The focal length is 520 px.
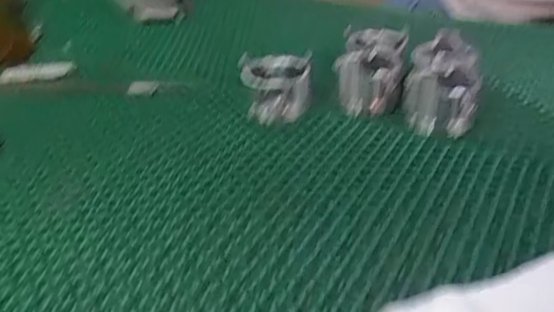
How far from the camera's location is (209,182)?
0.413 m

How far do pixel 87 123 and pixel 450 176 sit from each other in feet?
1.073

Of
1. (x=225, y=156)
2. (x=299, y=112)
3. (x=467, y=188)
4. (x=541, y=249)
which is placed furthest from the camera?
(x=299, y=112)

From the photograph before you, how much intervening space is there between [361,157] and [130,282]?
21.3 centimetres

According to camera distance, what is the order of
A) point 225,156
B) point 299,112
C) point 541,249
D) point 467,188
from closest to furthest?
point 541,249 < point 467,188 < point 225,156 < point 299,112

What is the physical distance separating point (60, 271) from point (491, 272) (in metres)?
0.277

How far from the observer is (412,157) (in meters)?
0.433

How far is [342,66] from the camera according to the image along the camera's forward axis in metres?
0.490

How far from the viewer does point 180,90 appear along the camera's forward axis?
54.9 cm

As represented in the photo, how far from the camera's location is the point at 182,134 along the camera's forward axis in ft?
1.569

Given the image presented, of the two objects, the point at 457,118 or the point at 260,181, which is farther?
the point at 457,118

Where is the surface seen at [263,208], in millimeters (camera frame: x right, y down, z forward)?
(-10, 39, 384)

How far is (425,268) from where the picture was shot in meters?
0.332

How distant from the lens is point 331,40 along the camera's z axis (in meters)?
0.794

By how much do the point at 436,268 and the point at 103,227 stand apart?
23.2 cm

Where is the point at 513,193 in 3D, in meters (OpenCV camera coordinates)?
(0.177, 0.028, 0.390)

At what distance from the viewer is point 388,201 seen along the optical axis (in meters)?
0.388

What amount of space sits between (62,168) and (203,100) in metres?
0.159

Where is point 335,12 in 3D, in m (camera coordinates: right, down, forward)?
(0.084, -0.207, 0.752)

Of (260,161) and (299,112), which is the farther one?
(299,112)

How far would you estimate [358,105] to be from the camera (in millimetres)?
500

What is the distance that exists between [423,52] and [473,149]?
5.37 inches

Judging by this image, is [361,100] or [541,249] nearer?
[541,249]
